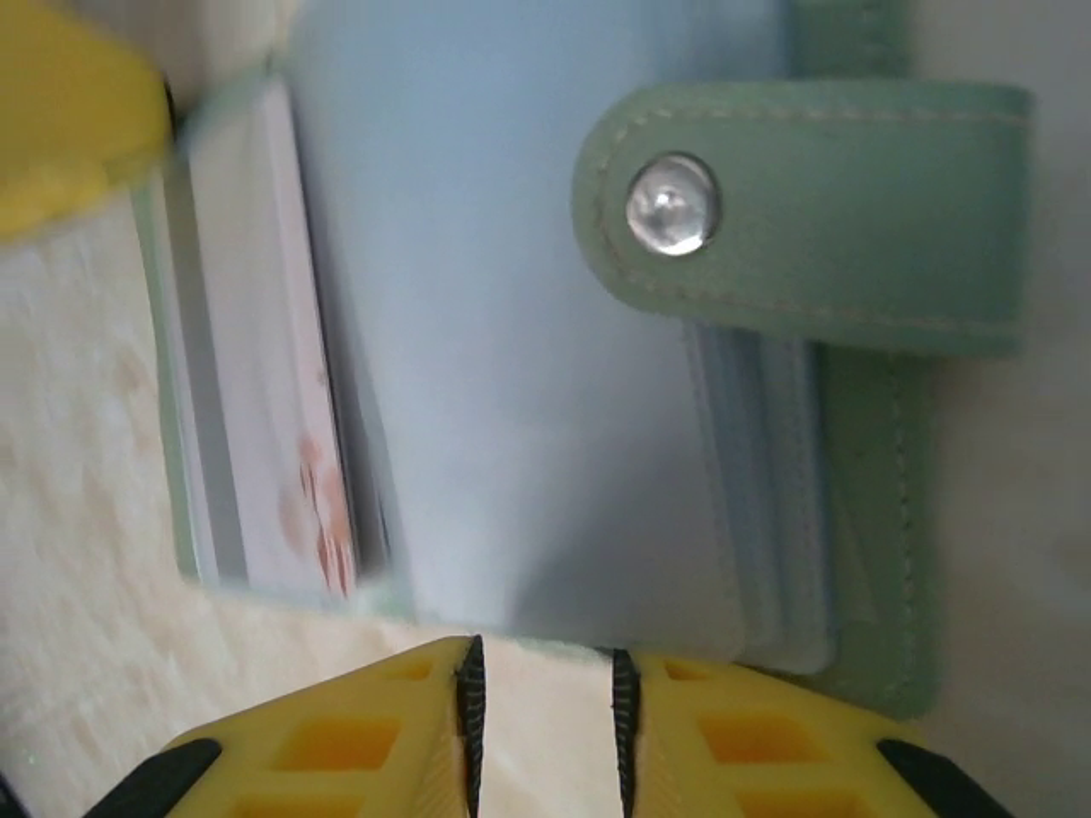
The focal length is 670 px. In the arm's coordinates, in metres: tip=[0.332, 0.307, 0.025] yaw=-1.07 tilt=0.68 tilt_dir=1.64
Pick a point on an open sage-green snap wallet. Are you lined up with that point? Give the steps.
Open sage-green snap wallet: pixel (512, 341)
Going straight down, the gripper lands at: (550, 669)
Gap right in the picture ≈ -0.006 m
Gap up in the picture ≈ 0.045 m
Picture right, in the arm's axes = (cos(yaw), sin(yaw)) = (cos(-1.07), sin(-1.07)) = (0.480, -0.877)
Picture up, in the arm's axes = (-sin(yaw), cos(yaw)) = (0.877, 0.480)
Move = gap right * picture right + gap up * picture up = -0.006 * (0.480, -0.877) + 0.045 * (0.877, 0.480) = (0.037, 0.027) m
Target = tip + move = (0.332, 0.307) + (0.037, 0.027) = (0.369, 0.334) m
Length of the move = sqrt(0.037^2 + 0.027^2) = 0.046 m
Lined up (within 0.02 m)? 0.046 >= 0.02, so no
